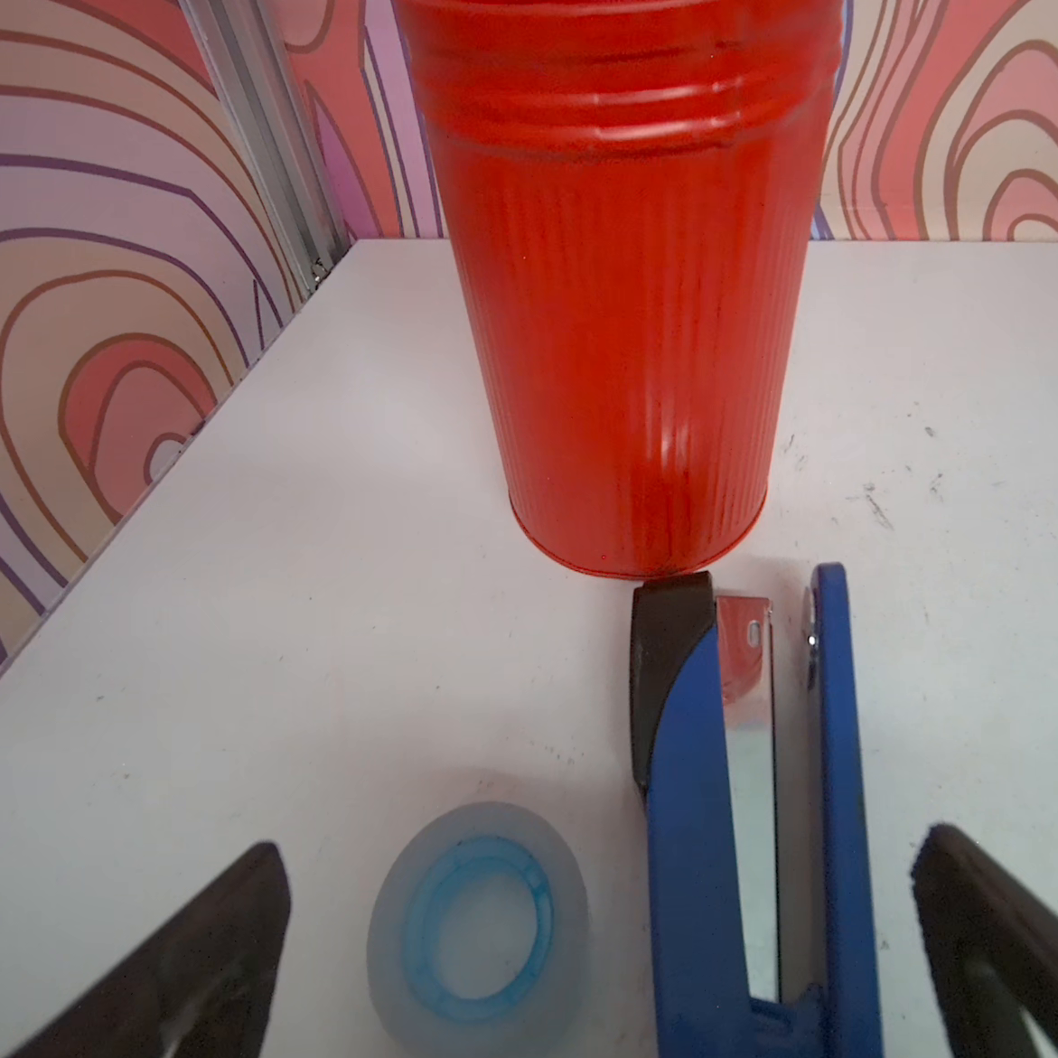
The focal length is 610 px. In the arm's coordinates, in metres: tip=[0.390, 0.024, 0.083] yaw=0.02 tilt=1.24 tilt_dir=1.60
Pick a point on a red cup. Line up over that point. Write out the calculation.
Red cup: pixel (627, 126)
Spot straight below the gripper: (590, 974)
Error right in the picture ≈ 0.013 m
Error up in the picture ≈ 0.106 m
Picture right, in the arm's axes = (cos(yaw), sin(yaw)) = (cos(0.02), sin(0.02)) = (1.000, 0.020)
Picture up, in the arm's axes = (-sin(yaw), cos(yaw)) = (-0.020, 1.000)
Move = error right · picture right + error up · picture up = 0.013 · (1.000, 0.020) + 0.106 · (-0.020, 1.000) = (0.011, 0.106) m
Goal = tip + move = (0.390, 0.024) + (0.011, 0.106) = (0.401, 0.130) m
Distance to move = √(0.011² + 0.106²) = 0.107 m
Lined up before moving (within 0.02 m)? 0.107 ≥ 0.02, so no
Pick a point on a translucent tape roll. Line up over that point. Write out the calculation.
Translucent tape roll: pixel (477, 946)
Spot straight below the gripper: (590, 974)
Error right in the picture ≈ -0.027 m
Error up in the picture ≈ 0.006 m
Picture right, in the arm's axes = (cos(yaw), sin(yaw)) = (cos(0.02), sin(0.02)) = (1.000, 0.020)
Picture up, in the arm's axes = (-sin(yaw), cos(yaw)) = (-0.020, 1.000)
Move = error right · picture right + error up · picture up = -0.027 · (1.000, 0.020) + 0.006 · (-0.020, 1.000) = (-0.027, 0.005) m
Goal = tip + move = (0.390, 0.024) + (-0.027, 0.005) = (0.363, 0.029) m
Distance to move = √((-0.027)² + 0.005²) = 0.027 m
Lined up before moving (within 0.02 m)? 0.027 ≥ 0.02, so no
